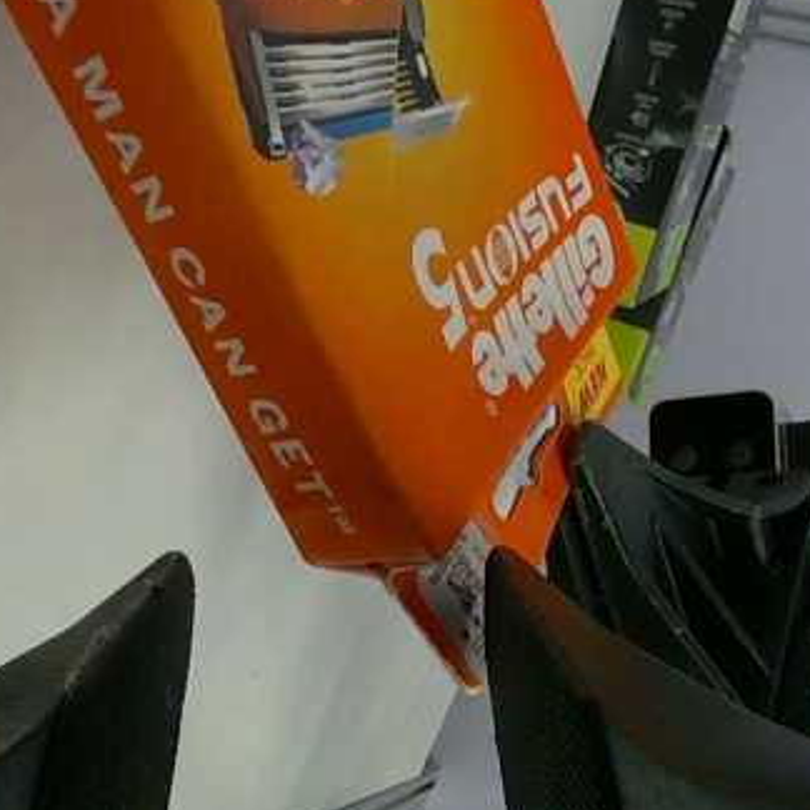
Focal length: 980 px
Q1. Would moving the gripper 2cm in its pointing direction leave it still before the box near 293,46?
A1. Yes.

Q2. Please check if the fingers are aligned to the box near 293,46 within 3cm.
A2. No.

